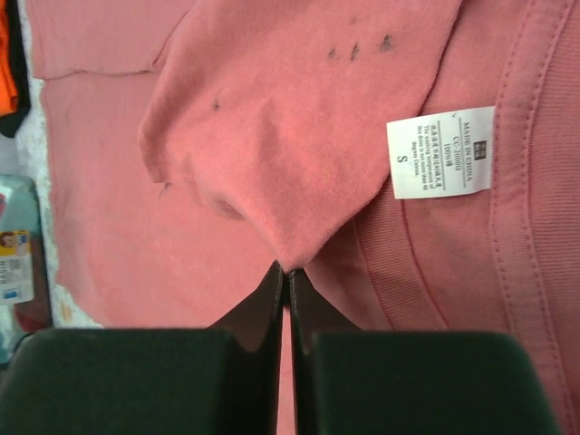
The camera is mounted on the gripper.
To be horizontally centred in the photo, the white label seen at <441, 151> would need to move left.
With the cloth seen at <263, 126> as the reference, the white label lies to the right in the picture.
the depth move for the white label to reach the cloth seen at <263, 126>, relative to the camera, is farther
